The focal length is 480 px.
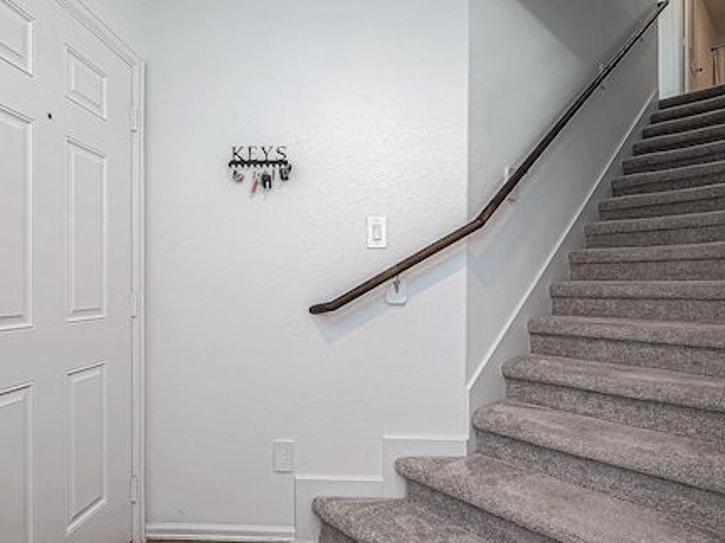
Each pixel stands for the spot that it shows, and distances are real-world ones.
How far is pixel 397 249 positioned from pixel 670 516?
1.20 metres

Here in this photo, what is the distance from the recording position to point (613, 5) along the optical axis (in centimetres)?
329

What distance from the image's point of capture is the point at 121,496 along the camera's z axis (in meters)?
1.75

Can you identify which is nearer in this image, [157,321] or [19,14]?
[19,14]

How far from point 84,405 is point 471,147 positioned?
5.56 ft

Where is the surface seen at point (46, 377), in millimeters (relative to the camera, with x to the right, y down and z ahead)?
(-926, 310, 1379)

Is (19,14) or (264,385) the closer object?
(19,14)

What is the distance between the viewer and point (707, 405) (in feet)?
4.89

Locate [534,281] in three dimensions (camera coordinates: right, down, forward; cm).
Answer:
(83, 5, 236)

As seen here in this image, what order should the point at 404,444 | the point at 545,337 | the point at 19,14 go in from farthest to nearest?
the point at 545,337 → the point at 404,444 → the point at 19,14

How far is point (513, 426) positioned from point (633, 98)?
9.75 feet

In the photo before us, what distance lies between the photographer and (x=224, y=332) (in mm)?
1914

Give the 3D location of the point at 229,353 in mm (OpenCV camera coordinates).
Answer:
(-534, 331, 1911)

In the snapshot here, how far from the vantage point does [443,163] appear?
193 centimetres

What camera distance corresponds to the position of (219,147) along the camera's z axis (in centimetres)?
193

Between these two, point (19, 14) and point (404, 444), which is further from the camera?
point (404, 444)

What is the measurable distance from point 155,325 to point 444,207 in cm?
125

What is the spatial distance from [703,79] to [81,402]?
740cm

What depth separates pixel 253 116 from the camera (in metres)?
1.93

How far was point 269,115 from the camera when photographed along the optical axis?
1935 mm

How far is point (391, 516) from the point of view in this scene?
1.70 m

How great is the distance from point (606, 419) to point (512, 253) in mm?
797

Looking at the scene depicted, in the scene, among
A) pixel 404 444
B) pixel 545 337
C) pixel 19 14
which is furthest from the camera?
pixel 545 337
